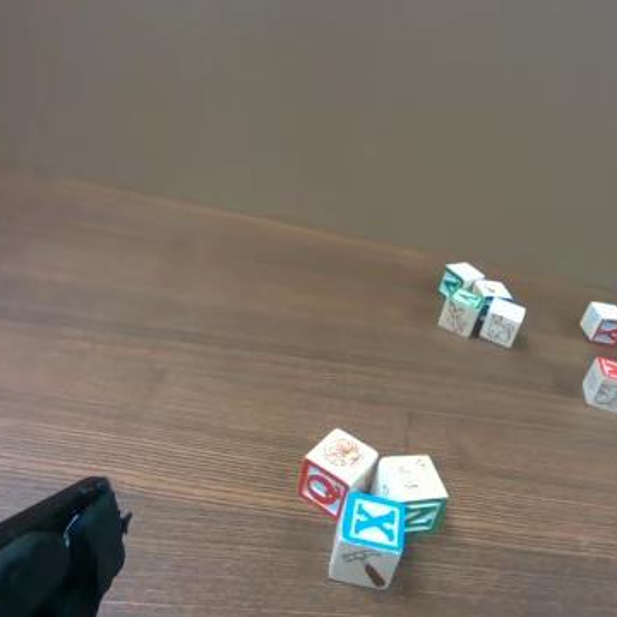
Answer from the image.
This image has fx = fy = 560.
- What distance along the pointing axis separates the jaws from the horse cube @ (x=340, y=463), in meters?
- 0.157 meters.
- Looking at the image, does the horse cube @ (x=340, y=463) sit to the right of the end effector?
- No.
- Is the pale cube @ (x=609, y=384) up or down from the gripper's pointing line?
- Down.
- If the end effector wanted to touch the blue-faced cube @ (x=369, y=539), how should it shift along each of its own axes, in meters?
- 0.010 meters to the left, then 0.137 meters down, then 0.114 meters forward.
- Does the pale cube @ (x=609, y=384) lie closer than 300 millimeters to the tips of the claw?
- No.
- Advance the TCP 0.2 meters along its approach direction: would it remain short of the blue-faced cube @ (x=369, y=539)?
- No.
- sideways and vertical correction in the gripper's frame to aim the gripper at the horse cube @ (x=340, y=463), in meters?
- 0.026 meters to the left, then 0.129 meters down.
